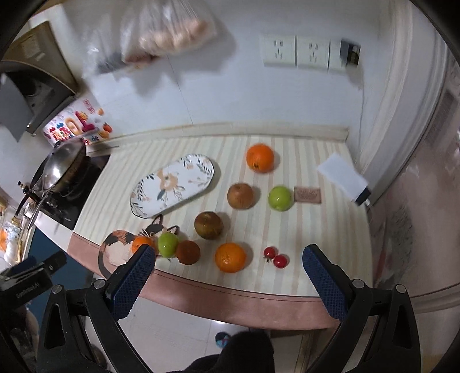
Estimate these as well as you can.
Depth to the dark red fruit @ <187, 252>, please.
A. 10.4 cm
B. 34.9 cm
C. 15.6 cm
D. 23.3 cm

B

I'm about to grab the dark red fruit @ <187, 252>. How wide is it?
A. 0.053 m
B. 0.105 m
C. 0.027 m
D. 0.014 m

A

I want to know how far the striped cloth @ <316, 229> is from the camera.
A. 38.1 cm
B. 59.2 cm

A

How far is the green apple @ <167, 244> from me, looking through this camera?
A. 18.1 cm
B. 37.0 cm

B

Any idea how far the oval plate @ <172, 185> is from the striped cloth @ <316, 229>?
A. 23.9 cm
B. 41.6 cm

B

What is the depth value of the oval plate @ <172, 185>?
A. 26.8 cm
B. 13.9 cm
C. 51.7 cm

C

